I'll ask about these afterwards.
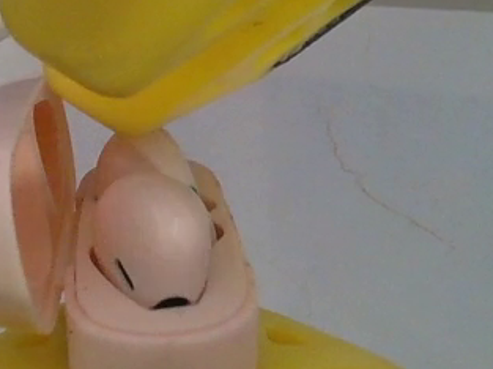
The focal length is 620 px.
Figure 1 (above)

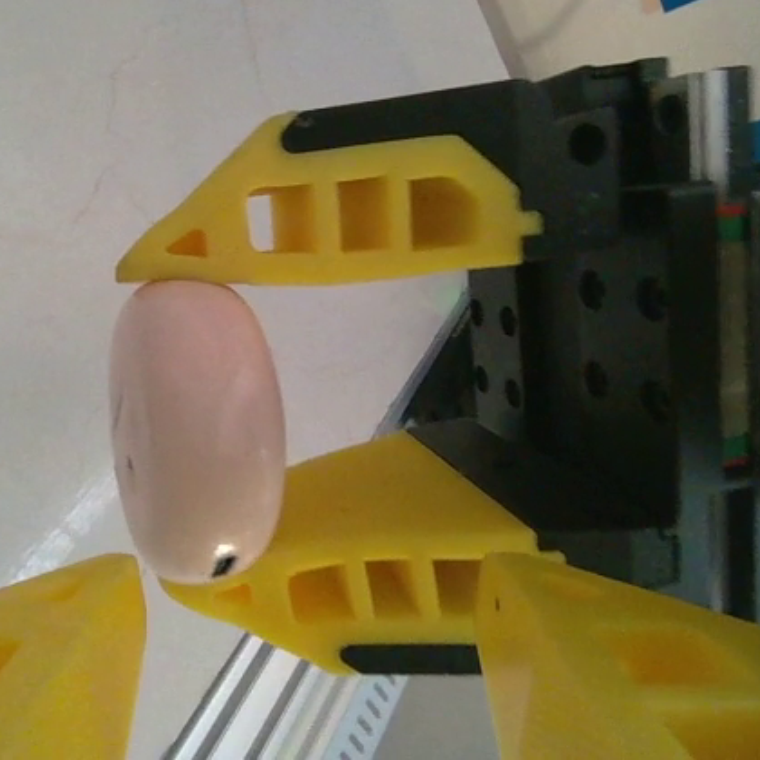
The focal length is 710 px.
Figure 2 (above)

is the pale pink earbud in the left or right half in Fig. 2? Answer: left
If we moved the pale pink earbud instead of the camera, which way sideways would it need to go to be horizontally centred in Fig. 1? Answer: right
